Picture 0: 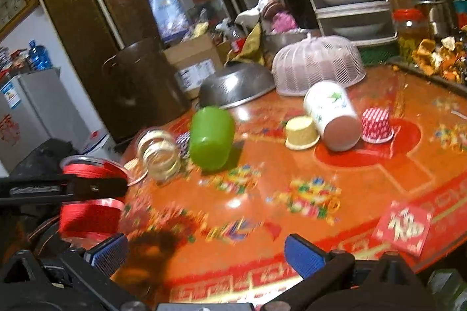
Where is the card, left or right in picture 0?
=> right
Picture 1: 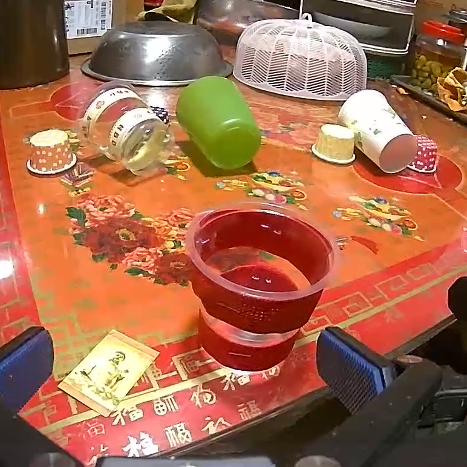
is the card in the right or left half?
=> left
